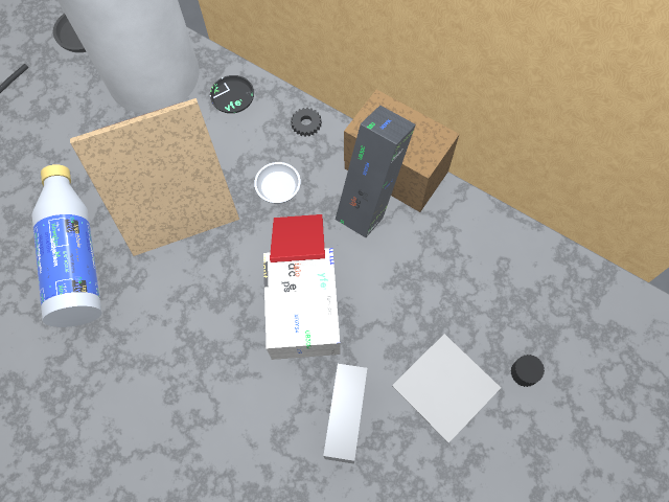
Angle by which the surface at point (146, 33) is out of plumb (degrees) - 0°
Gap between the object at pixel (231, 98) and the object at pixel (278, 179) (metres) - 0.09 m
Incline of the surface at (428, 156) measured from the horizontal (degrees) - 0°
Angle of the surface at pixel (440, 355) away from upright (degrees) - 90°
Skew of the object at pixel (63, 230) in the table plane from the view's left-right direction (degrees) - 75°
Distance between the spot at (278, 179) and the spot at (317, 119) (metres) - 0.09 m
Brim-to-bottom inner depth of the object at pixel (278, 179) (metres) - 0.01 m
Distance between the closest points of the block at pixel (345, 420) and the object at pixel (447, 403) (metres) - 0.03 m
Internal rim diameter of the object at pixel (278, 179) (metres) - 0.05 m
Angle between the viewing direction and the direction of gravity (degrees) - 22°
